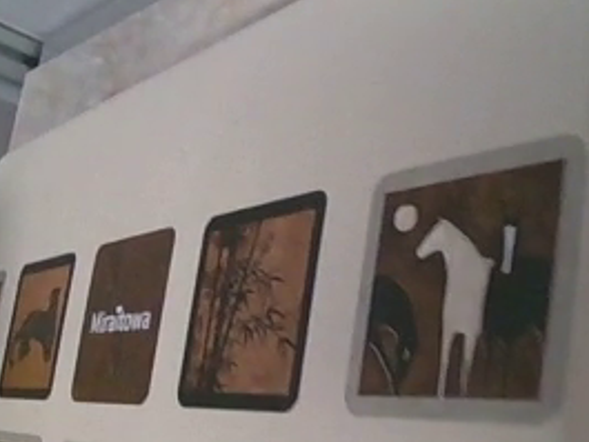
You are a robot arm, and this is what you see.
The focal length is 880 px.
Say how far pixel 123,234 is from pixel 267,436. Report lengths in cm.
8.2 centimetres
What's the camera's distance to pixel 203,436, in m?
0.162 metres
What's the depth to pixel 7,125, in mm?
662 millimetres
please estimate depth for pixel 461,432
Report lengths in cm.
11.5 centimetres
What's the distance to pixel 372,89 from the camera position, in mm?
152 millimetres
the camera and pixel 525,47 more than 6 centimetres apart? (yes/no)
yes
